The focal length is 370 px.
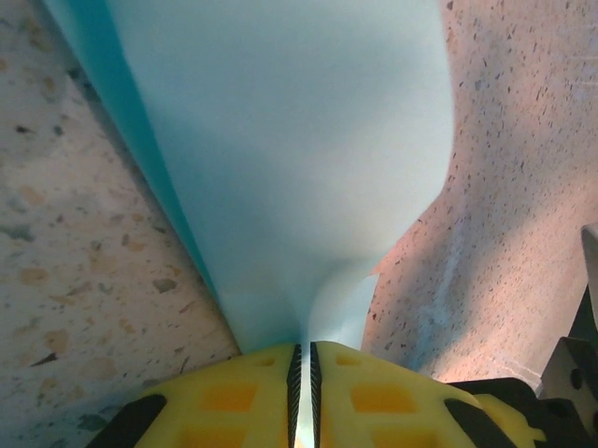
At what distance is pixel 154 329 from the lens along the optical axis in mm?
66

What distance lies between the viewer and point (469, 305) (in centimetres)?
18.0

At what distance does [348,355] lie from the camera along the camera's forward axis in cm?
7.9

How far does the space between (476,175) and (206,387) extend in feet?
0.40

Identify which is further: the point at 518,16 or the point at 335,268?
the point at 518,16

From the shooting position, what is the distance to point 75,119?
0.05 m

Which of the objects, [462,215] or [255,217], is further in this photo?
[462,215]

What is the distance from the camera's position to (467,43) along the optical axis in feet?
0.35

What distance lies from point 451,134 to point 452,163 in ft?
0.04

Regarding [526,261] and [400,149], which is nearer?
[400,149]

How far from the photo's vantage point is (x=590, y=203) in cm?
32.2

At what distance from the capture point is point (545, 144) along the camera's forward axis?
187 mm

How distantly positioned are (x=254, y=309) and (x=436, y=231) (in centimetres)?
8.1

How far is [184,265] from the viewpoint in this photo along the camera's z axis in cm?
6.6

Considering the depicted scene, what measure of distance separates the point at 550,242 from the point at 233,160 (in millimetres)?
277

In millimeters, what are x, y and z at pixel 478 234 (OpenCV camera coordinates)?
(80, 5, 160)

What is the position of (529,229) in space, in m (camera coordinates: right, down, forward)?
(0.136, 0.003, 0.213)

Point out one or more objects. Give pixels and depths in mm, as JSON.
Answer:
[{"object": "paper", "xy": [280, 140], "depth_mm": 70}]
